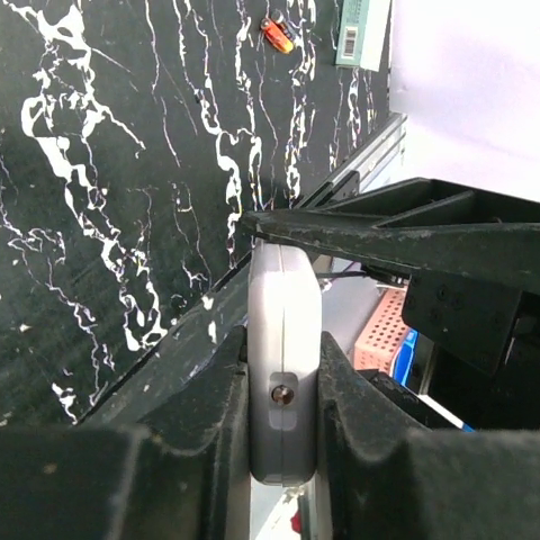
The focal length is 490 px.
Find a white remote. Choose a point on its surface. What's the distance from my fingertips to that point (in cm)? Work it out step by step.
Where the fingertips would meet: pixel (283, 332), depth ≈ 14.9 cm
White remote: pixel (285, 287), depth ≈ 10.8 cm
Ahead = object depth - fingertip depth = 10.8 - 14.9 = -4.1 cm
Right of the fingertips ≈ 0.1 cm
Down from the fingertips ≈ -1.5 cm
Straight-line distance = √(ahead² + right² + down²) = √((-4.1)² + 0.1² + (-1.5)²) = 4.4 cm
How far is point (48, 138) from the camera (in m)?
0.27
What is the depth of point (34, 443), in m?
0.03
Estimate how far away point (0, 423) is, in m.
0.30
